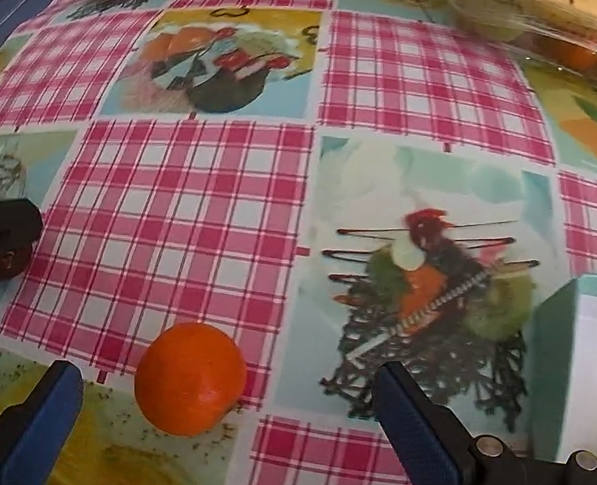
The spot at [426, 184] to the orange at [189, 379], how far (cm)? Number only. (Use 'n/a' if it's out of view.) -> 12
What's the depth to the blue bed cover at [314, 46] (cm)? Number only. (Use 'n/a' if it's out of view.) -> n/a
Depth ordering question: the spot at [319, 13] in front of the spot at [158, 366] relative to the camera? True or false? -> false
